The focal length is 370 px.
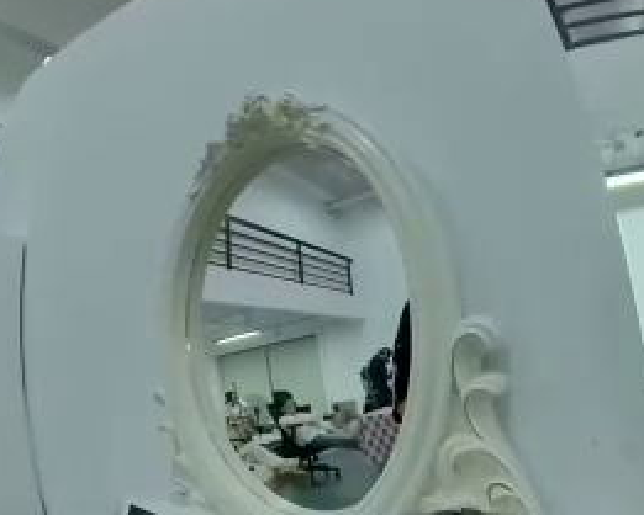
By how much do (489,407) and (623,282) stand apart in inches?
8.19

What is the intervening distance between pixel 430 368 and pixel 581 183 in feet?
0.921

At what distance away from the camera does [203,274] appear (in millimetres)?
722

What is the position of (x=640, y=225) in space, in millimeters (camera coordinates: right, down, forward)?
(2498, -387, 2309)

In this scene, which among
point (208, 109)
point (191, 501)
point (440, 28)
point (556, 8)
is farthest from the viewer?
point (556, 8)

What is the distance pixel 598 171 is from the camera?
1.165 ft

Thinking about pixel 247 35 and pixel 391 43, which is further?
pixel 247 35

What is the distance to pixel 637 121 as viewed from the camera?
1.910 metres

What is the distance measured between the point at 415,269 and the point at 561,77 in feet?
1.049

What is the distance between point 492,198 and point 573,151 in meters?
0.117

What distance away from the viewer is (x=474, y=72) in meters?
0.467

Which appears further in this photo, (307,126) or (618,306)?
(307,126)

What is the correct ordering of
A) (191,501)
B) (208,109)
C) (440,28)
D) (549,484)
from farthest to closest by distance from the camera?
(208,109), (191,501), (440,28), (549,484)

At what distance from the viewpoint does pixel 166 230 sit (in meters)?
0.749

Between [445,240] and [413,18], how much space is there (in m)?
0.376

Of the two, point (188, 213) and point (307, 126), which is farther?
point (188, 213)

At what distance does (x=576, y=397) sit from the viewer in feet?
1.026

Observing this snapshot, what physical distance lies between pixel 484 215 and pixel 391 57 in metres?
0.297

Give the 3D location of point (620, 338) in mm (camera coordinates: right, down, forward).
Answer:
(311, 78, 302)

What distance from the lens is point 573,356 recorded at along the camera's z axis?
1.066ft

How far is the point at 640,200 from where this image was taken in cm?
234.7

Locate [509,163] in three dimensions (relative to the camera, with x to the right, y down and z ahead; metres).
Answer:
(0.216, -0.122, 0.413)

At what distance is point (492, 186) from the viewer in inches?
16.44
